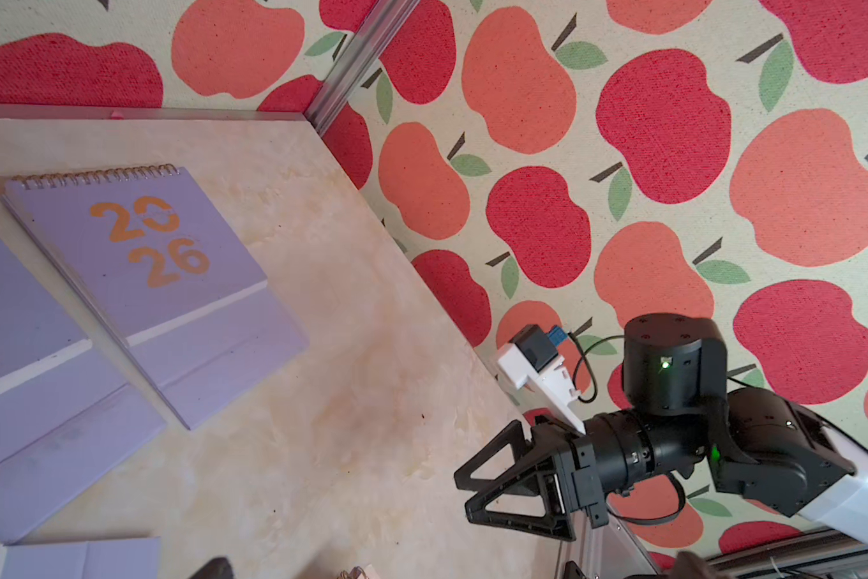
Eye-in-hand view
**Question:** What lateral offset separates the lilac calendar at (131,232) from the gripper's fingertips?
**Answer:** Just about 266 millimeters left.

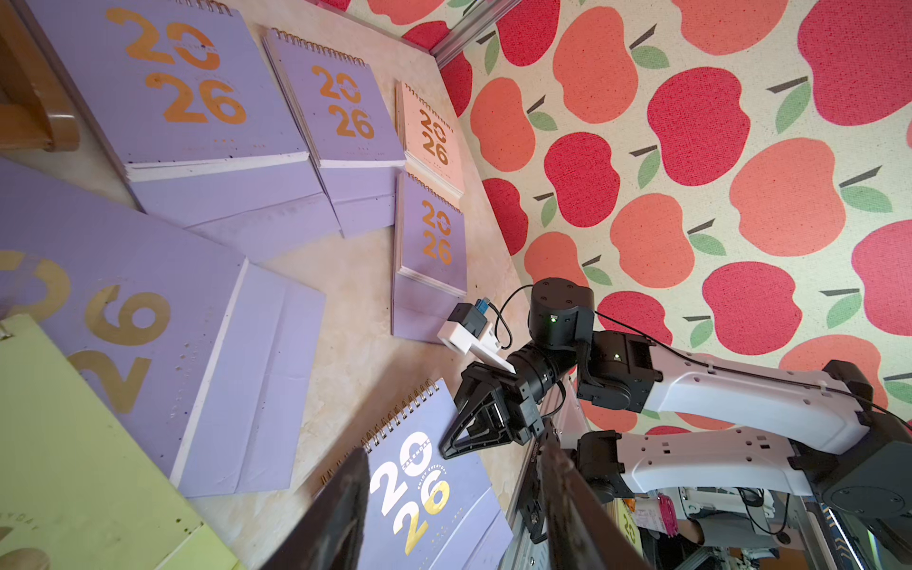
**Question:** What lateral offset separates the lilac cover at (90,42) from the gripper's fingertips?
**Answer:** Just about 235 millimeters left.

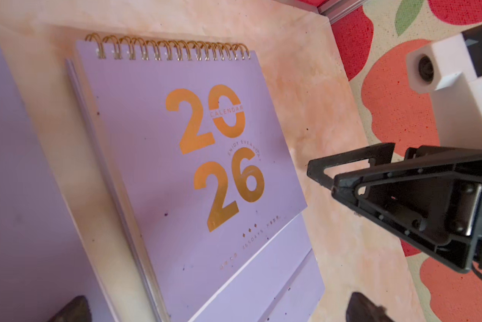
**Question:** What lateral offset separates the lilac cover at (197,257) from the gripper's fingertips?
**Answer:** Just about 9 millimeters left.

